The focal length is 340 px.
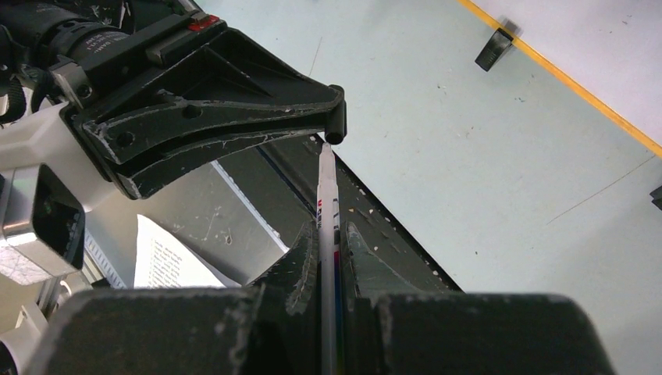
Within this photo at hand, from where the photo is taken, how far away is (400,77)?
29.7 cm

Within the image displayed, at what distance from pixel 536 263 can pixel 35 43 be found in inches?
14.73

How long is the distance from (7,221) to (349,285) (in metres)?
0.139

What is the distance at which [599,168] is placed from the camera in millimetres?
243

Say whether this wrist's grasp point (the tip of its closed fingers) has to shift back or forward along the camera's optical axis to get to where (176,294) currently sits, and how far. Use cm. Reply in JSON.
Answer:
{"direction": "back", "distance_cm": 11.5}

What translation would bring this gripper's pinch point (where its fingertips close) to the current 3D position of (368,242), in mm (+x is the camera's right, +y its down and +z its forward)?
(35, 37, 193)

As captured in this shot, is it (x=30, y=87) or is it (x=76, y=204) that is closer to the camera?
(x=76, y=204)

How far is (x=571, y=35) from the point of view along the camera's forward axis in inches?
7.98

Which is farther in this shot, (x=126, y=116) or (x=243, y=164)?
(x=243, y=164)

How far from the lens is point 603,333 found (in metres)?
0.264

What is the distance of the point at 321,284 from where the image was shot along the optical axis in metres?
0.081

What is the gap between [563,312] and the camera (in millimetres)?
34

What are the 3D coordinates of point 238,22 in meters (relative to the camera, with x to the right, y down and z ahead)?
(-0.104, -0.182, 0.365)

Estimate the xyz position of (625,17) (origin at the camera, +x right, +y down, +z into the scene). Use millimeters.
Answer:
(155, -91, 177)

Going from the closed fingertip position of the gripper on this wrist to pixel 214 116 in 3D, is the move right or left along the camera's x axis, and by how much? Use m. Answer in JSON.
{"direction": "left", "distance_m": 0.061}

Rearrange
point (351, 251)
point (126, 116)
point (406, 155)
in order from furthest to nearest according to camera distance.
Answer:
point (406, 155) > point (126, 116) > point (351, 251)

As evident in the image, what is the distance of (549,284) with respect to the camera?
0.275 meters

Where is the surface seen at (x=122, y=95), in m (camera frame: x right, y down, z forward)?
(-0.099, -0.044, 0.156)

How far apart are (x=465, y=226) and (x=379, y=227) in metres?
0.080

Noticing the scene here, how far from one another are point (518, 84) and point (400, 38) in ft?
0.339

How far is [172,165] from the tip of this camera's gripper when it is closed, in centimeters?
9.7

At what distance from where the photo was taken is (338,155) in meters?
0.343

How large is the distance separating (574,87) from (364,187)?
18.6 centimetres

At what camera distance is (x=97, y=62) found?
154 mm

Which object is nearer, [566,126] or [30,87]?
[30,87]

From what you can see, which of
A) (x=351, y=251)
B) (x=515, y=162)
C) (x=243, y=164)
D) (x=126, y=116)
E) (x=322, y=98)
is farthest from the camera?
(x=243, y=164)

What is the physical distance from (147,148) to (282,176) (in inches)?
8.44
